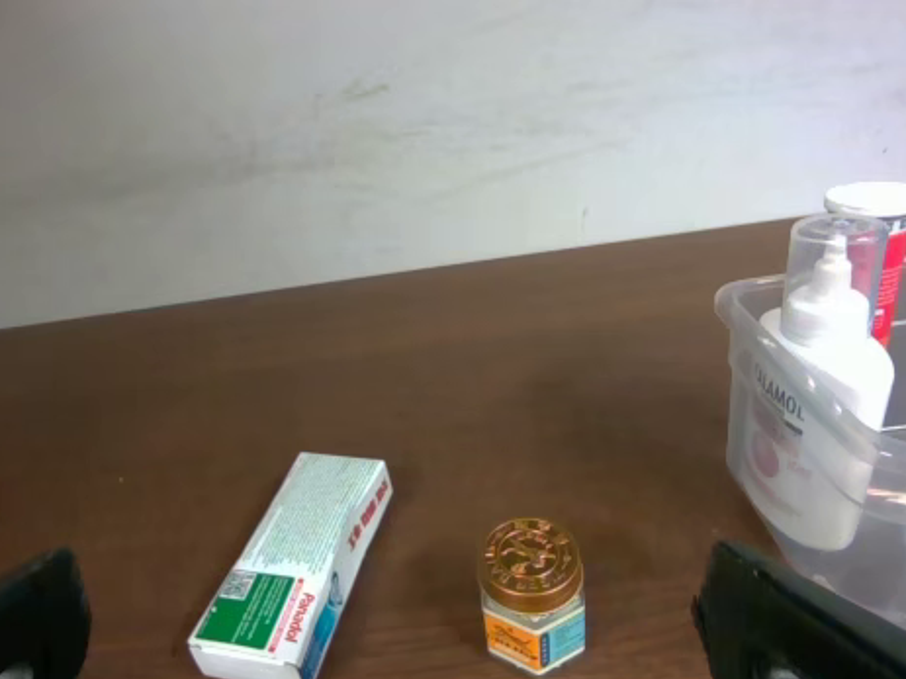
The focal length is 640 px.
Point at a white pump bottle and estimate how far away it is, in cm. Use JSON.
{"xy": [809, 419], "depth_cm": 23.7}
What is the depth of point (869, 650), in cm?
6.3
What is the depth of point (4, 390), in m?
0.542
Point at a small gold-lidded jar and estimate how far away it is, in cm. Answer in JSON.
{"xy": [533, 589], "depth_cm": 23.0}
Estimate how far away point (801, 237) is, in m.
0.255
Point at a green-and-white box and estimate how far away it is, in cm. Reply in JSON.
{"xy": [296, 595], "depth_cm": 26.5}
